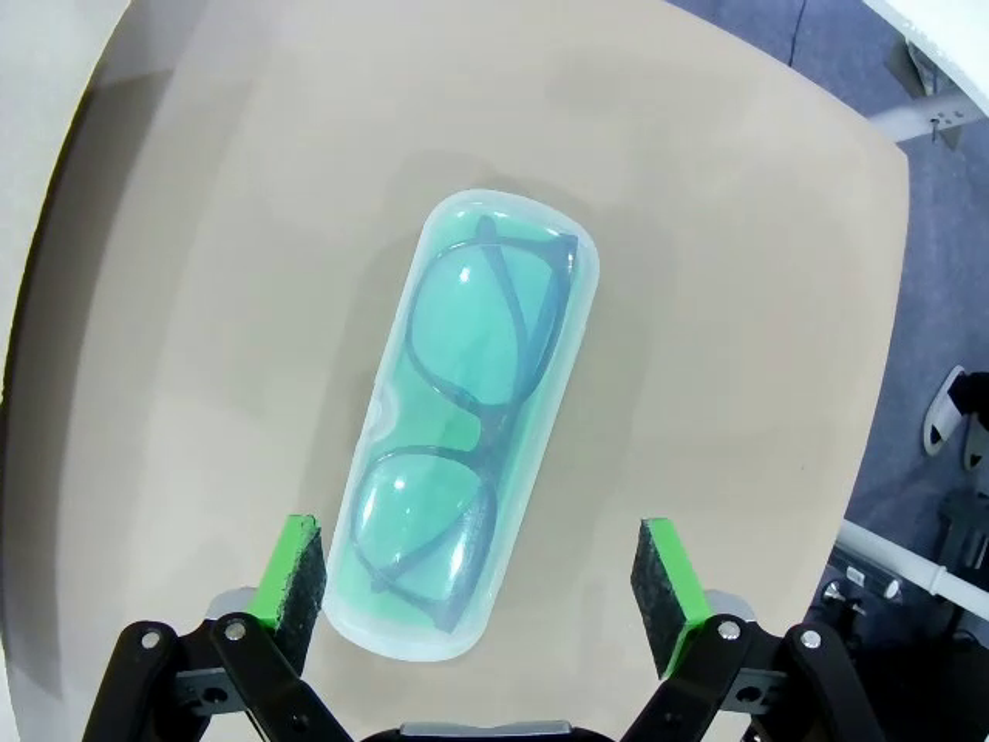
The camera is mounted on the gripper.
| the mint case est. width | 6.6 centimeters |
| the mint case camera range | 18.3 centimeters |
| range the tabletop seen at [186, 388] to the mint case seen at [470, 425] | 10.6 centimeters |
